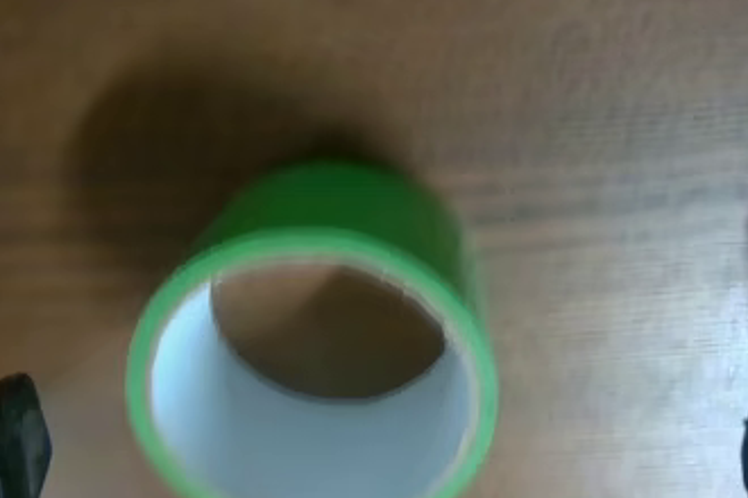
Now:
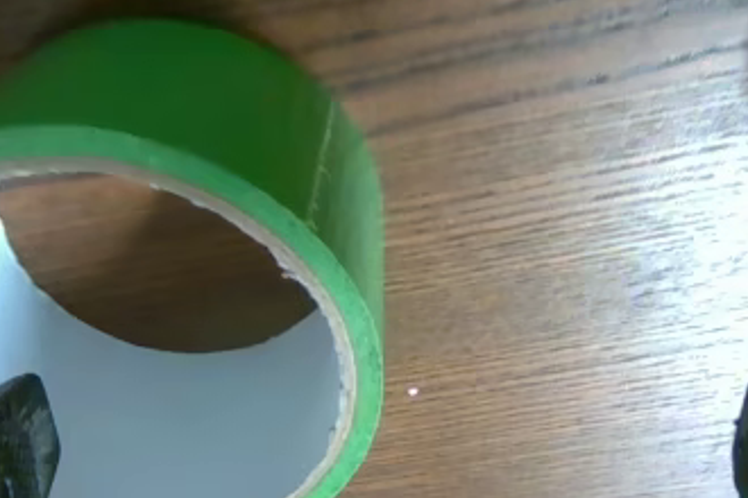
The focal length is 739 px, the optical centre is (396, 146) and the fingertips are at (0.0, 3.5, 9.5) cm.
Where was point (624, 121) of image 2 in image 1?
[658, 267]
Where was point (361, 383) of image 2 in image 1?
[481, 412]
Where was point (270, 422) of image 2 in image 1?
[392, 452]
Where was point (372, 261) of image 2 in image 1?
[486, 326]
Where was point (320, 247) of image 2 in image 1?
[460, 303]
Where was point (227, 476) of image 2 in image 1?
[362, 487]
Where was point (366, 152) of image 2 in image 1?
[479, 268]
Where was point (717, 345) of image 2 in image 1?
[714, 444]
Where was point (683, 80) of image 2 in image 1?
[702, 244]
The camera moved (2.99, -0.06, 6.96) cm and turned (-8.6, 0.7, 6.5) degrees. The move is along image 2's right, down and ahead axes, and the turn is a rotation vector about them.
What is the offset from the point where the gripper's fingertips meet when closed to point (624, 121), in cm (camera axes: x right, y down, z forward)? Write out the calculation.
Match in image 1: (658, 267)
Lens distortion: small, but the shift is too small to rely on once the turn is undone
Depth by eye ~ 15.1 cm
Right of the camera = (x - centre x) * depth / focal length = (624 - 396) * 15.1 / 739 = 4.7 cm
Down from the camera = (y - centre y) * depth / focal length = (121 - 146) * 15.1 / 739 = -0.5 cm
From the fingertips = (right, down, depth) - fingertips = (4.7, -0.5, 15.1) - (0.0, 3.5, 9.5) = (4.7, -4.0, 5.6) cm
If I closed now, would that point be between the fingertips? no
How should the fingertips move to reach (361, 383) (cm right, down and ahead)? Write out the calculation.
Match in image 1: (481, 412)
Lens distortion: small
Without the rotation = (481, 412) rotated by (8.6, -0.7, -6.5) degrees = (491, 282)
Parallax in x = 491 - 361 = 130 px
Pixels from centre = 491 - 396 = 95 px
Depth = (focal length * move right - pixels from centre * move ahead) / parallax = (739 * 2.99 - 95 * 6.96) / 130 = (2209.61 - 661.2) / 130 = 1548.41 / 130 = 11.9 cm
Right of the camera = (x - centre x) * depth / focal length = (361 - 396) * 11.9 / 739 = -0.6 cm
Down from the camera = (y - centre y) * depth / focal length = (383 - 146) * 11.9 / 739 = 3.8 cm
From the fingertips = (right, down, depth) - fingertips = (-0.6, 3.8, 11.9) - (0.0, 3.5, 9.5) = (-0.6, 0.3, 2.4) cm
If I closed now, would that point be between the fingertips? no
